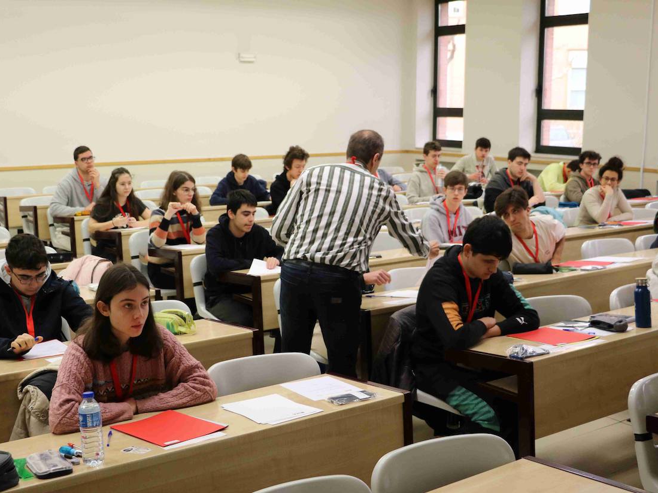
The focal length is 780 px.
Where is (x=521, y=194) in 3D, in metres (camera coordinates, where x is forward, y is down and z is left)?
(4.68, -0.31, -1.15)

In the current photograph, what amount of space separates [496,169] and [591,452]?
263 inches

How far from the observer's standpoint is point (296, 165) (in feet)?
24.6

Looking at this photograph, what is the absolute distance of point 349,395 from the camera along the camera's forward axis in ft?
8.98

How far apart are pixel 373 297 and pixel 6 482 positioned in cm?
245

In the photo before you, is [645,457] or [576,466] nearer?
[645,457]

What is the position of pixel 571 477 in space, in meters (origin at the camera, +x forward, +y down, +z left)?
(2.09, 0.62, -0.64)

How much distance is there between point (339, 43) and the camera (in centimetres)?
1248

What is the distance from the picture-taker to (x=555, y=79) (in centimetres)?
1115

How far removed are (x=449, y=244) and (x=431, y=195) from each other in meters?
3.34

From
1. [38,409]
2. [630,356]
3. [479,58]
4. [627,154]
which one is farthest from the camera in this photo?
[479,58]

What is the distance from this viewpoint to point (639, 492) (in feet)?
6.51

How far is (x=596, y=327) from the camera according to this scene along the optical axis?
3.56m

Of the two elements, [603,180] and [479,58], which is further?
[479,58]

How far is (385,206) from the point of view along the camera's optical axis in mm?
3755

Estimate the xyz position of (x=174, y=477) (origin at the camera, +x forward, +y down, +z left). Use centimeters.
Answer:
(226, 68, 45)

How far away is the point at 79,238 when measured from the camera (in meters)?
7.05

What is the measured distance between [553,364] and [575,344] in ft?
0.69

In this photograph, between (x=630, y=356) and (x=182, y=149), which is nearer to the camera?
(x=630, y=356)

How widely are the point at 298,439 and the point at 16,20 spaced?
8.90 meters

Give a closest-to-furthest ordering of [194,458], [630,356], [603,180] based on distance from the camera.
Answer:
[194,458] < [630,356] < [603,180]

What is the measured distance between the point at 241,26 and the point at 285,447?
9.89 m

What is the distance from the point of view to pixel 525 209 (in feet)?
15.4
